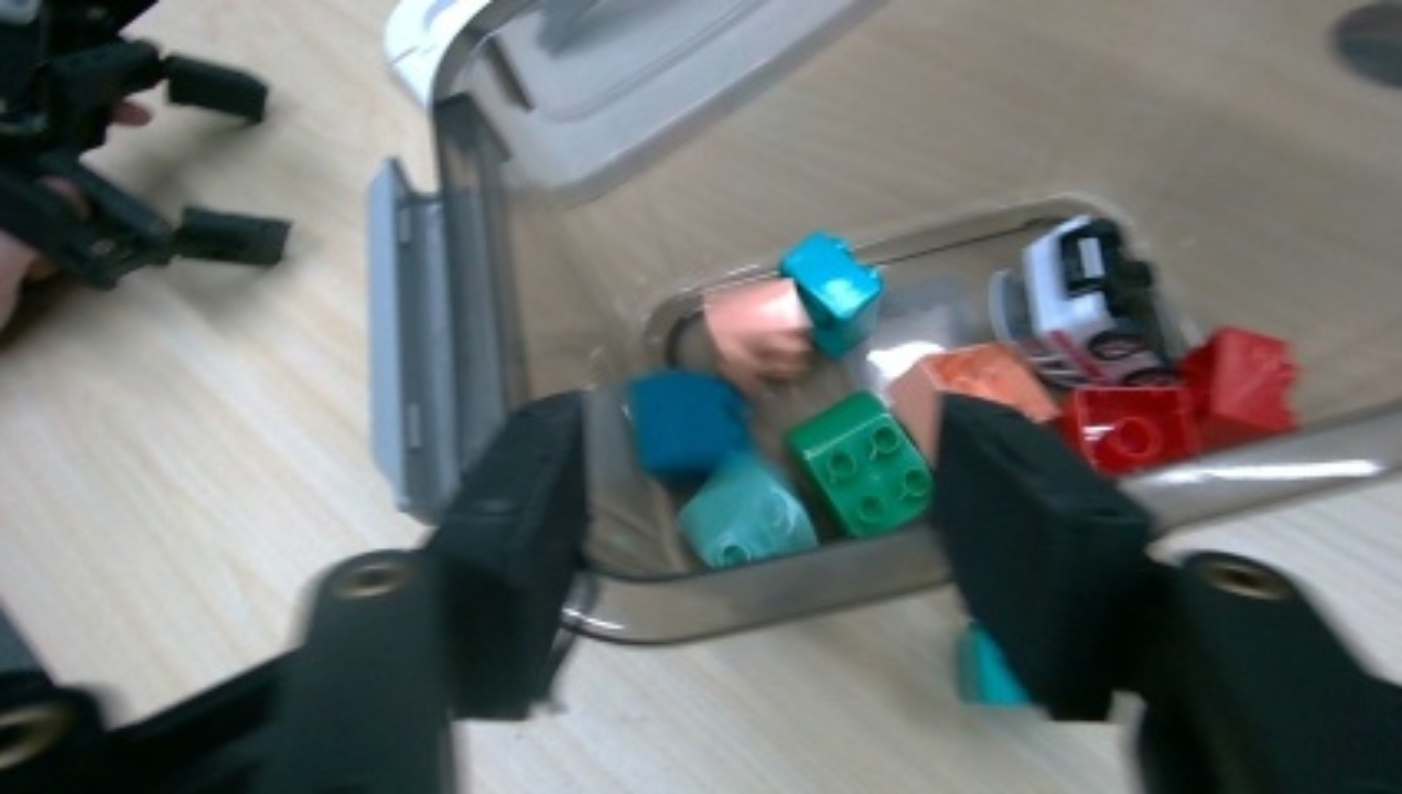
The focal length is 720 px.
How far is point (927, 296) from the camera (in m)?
0.274
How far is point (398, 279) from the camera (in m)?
0.161
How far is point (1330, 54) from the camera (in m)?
0.189
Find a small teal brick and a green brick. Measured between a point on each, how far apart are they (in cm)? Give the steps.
Small teal brick: pixel (838, 286), depth ≈ 23.9 cm
Green brick: pixel (858, 458), depth ≈ 22.6 cm
Gap across the image ≈ 5.6 cm
Depth gap = 23.9 − 22.6 = 1.3 cm
Total distance = √(gap across the image² + depth gap²) = √(5.6² + 1.3²) = 5.7 cm
